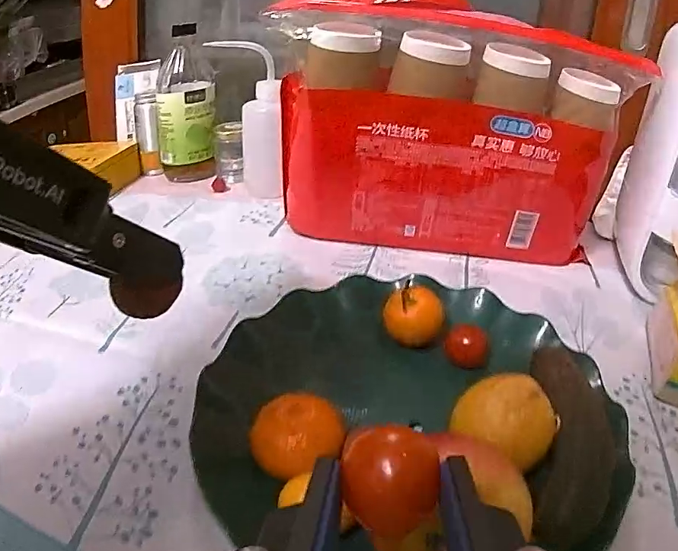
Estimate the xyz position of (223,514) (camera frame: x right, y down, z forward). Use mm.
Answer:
(-52, 101, 178)

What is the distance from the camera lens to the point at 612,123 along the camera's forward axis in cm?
33.1

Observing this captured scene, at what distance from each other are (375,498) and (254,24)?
2.027ft

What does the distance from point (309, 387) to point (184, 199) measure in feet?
1.102

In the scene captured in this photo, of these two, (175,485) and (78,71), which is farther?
(78,71)

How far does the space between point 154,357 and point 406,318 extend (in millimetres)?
172

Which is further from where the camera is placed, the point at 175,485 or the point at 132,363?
the point at 132,363

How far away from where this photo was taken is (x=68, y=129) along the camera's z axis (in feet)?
4.752

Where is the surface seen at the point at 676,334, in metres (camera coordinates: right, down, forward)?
(0.241, 0.034, 0.269)

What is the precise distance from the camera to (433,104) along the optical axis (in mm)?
336

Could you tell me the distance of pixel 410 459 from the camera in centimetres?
10.9

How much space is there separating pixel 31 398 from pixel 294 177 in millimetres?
277

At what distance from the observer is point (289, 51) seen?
34.6cm

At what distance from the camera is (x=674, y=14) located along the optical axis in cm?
38.4

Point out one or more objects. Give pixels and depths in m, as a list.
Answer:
- red tomato (388, 486): 0.107 m
- dark green plate (266, 350): 0.282 m

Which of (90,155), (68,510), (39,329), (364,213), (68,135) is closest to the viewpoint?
(68,510)

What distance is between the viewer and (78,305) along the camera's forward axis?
1.137ft

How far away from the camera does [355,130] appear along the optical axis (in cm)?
35.9
